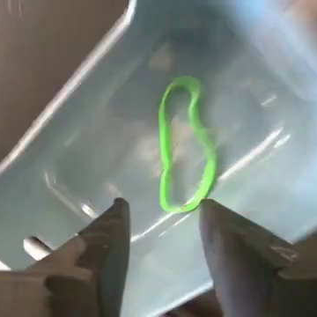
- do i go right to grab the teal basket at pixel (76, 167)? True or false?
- false
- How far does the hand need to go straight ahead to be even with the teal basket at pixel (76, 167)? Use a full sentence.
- To be level with the teal basket at pixel (76, 167), the gripper must still advance 2.7 in.
